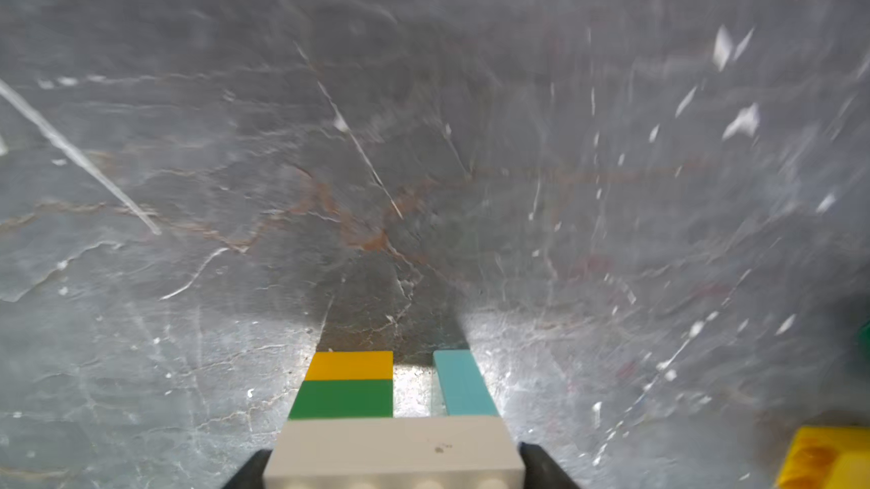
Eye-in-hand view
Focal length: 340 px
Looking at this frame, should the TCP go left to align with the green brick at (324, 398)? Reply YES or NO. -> YES.
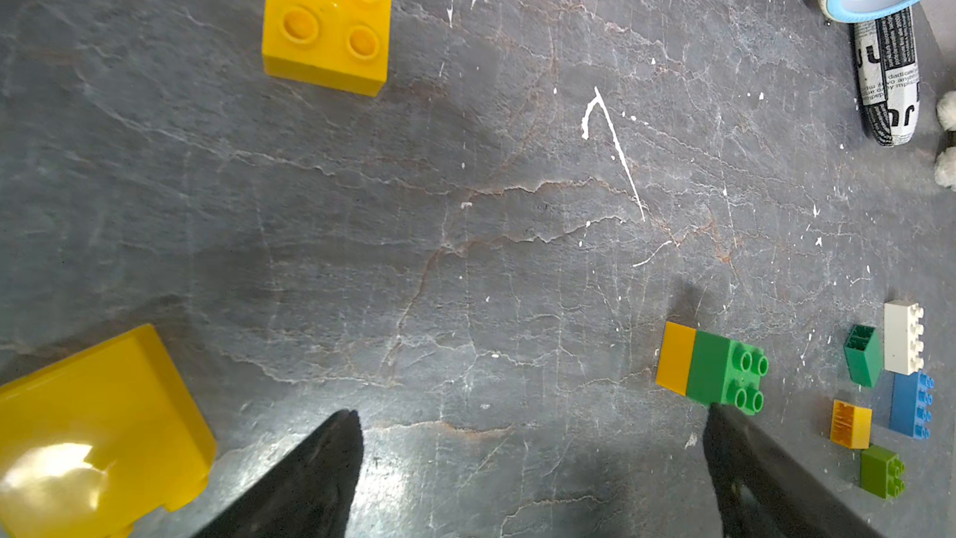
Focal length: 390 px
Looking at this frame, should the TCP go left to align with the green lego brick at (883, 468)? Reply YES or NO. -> NO.
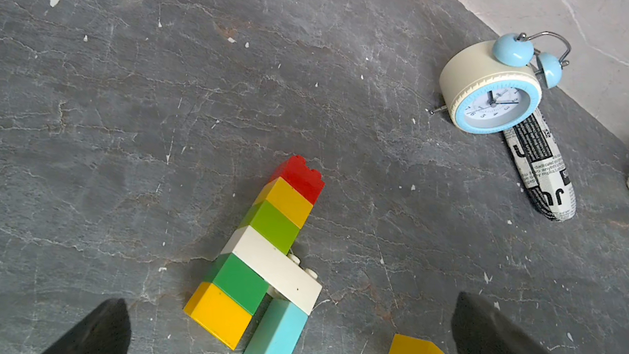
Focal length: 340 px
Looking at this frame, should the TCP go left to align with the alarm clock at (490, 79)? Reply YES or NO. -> NO.
